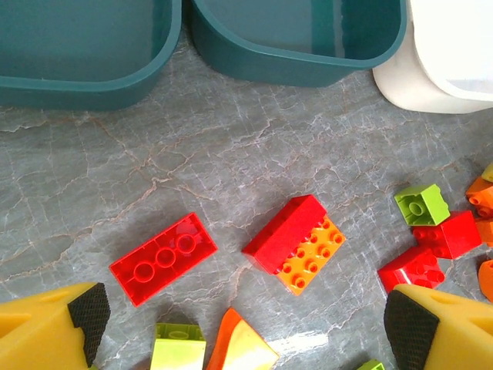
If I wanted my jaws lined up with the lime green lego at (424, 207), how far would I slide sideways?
Right 15.4 cm.
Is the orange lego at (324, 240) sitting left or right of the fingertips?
Right.
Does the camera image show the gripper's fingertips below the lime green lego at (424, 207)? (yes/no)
Yes.
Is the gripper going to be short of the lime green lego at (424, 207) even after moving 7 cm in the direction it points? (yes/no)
Yes.
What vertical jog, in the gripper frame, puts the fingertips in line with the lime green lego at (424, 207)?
Down 5.9 cm.
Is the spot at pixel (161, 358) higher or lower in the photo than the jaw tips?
Lower.
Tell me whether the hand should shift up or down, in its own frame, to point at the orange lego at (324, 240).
Down.
